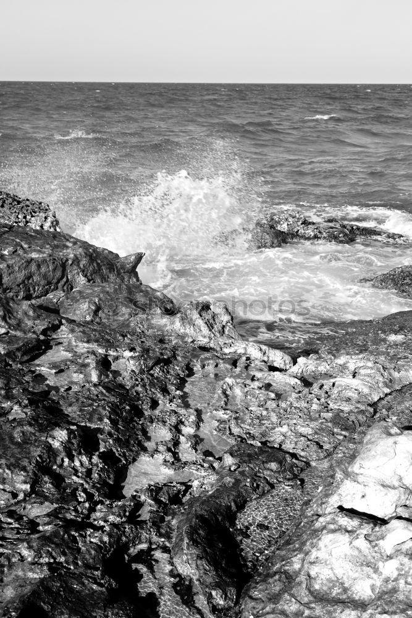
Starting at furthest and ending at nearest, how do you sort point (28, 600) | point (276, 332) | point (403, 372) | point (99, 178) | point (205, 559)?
point (99, 178) → point (276, 332) → point (403, 372) → point (205, 559) → point (28, 600)

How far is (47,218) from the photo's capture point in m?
7.46

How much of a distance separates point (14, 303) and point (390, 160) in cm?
1956

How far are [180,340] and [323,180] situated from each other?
1444 centimetres

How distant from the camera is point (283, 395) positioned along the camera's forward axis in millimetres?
4758

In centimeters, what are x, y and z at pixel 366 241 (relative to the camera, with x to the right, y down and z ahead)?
(378, -158, 1223)

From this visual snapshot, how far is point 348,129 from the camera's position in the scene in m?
28.5

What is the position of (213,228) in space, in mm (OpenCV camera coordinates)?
(174, -1883, 12211)

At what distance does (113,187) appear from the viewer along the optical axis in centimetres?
1459

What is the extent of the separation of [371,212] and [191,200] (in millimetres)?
5318

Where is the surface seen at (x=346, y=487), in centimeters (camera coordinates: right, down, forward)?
(85, 108, 314)

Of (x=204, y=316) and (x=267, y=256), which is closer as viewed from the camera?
(x=204, y=316)

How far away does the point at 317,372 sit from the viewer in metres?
5.20

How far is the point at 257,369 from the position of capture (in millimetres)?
5195

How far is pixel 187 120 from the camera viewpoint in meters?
27.8

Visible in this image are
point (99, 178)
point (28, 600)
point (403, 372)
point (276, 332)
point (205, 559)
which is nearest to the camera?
point (28, 600)

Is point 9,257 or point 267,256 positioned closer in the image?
point 9,257

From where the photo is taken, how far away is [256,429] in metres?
4.41

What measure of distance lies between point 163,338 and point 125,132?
19.1 meters

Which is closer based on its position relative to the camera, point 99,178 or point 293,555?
point 293,555

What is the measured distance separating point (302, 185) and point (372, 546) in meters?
16.1

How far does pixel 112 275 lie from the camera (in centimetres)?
669

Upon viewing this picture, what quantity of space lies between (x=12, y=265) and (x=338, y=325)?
173 inches
